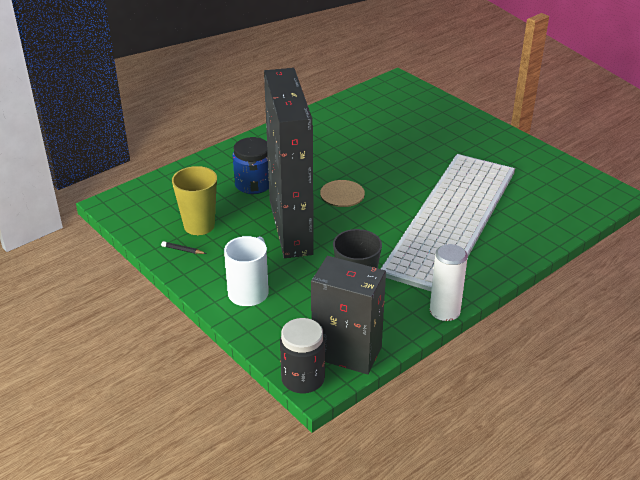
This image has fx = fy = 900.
> Now find how far the cup at (196, 202) is from the can at (448, 282). (in feet)
1.6 feet or so.
> Now find how far the coaster at (342, 193) is from the jar at (302, 355). (in feet)
1.8 feet or so.
> Tell me the width of the jar at (302, 355) in the real world. (in feet)
Roughly 0.2 feet.
> Give your best guess for how wide the cup at (196, 202) is. (in feet)
Somewhere near 0.2 feet.
> Roughly how long would you say the jar at (302, 355) is in feet?
Roughly 0.4 feet at its longest.
> Could a parallel gripper set to 0.083 feet close around the can?
Nope.
> Which one's nearer, the cup at (196, 202) or the jar at (302, 355)?
Pretty sure it's the jar.
